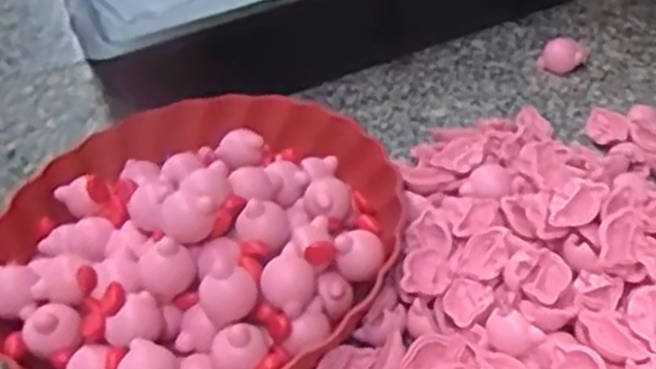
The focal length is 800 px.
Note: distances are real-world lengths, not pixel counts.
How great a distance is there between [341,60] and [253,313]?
0.284 m

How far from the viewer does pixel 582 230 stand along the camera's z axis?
17.62 inches

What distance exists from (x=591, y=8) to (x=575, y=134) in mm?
168

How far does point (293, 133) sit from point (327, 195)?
9.6 centimetres

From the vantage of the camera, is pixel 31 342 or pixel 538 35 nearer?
pixel 31 342

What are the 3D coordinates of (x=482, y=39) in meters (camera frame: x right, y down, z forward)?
(0.133, -0.125, 0.675)

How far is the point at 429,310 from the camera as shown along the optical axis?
447 mm

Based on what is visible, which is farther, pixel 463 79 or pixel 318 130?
pixel 463 79

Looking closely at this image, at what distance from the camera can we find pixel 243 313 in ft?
1.406

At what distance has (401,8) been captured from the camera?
2.043 ft

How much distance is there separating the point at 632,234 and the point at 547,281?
0.055 metres

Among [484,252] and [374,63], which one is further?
[374,63]

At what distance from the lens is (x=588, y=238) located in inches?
17.58

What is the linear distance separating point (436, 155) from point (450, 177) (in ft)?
0.065

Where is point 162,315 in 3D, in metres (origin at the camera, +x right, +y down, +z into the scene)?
(-0.085, 0.069, 0.440)

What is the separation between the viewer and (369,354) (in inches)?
17.20

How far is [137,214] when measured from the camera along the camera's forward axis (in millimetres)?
484

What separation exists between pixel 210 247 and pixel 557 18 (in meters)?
0.393

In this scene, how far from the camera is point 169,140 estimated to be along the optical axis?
57.2 cm

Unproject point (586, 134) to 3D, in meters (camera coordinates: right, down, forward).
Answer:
(0.186, -0.036, 0.557)

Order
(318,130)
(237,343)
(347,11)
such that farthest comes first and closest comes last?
1. (347,11)
2. (318,130)
3. (237,343)

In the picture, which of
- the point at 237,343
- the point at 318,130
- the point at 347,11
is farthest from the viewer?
the point at 347,11

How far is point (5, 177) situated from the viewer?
24.58 inches
